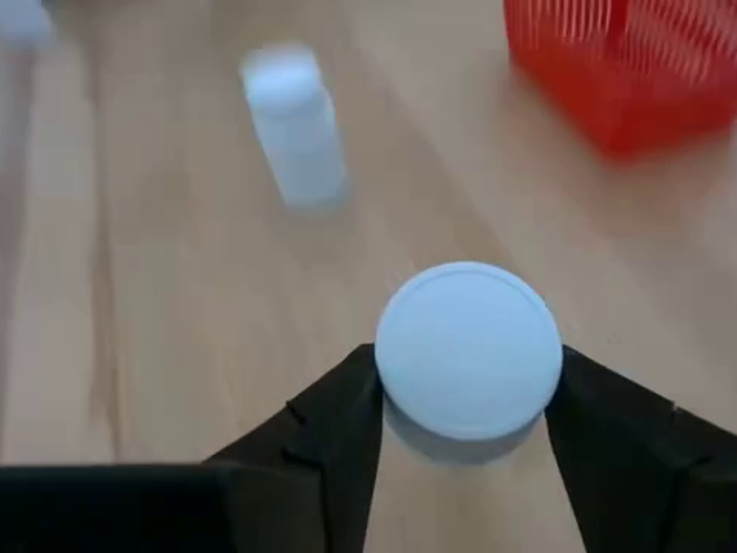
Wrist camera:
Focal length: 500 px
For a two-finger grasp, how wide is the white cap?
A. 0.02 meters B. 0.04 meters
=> B
